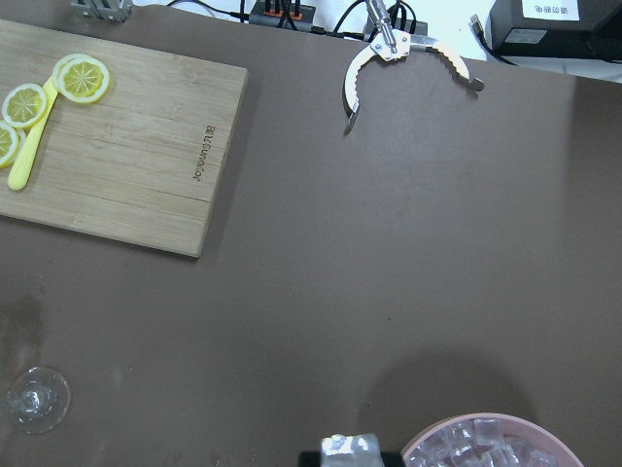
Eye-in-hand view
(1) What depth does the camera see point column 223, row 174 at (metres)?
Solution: Somewhere near 0.543 metres.
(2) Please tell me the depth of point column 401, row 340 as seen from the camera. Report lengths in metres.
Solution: I'd say 0.505 metres.
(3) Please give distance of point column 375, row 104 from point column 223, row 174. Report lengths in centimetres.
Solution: That's roughly 20.9 centimetres.
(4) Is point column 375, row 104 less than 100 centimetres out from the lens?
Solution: yes
